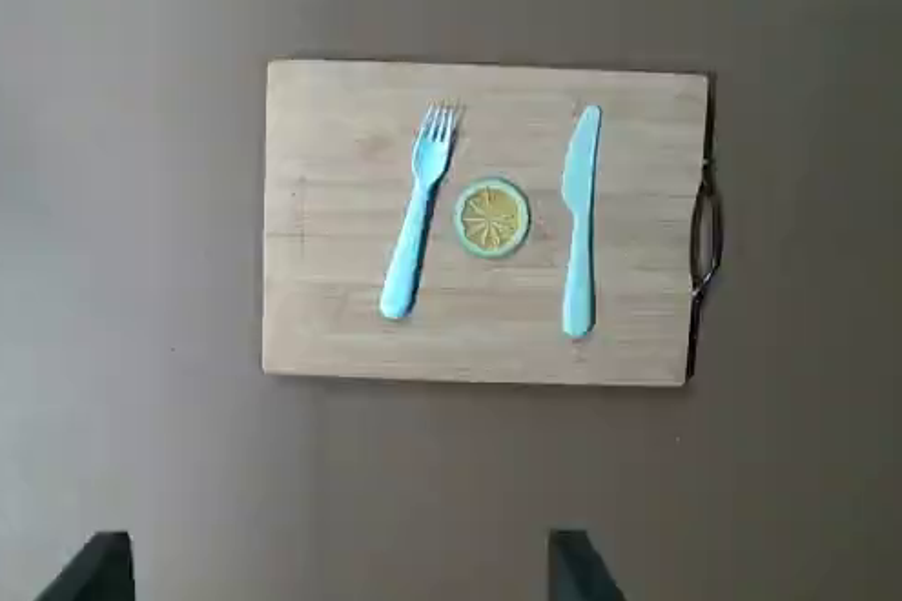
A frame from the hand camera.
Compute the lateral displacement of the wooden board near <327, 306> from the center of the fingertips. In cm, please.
3.8cm left.
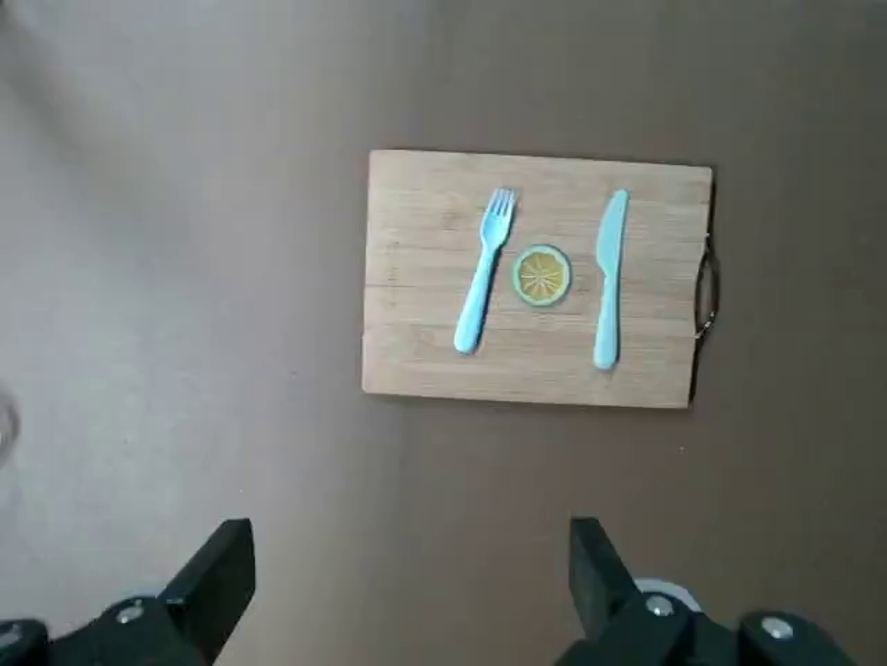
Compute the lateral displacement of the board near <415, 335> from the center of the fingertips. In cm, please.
2.4cm left.
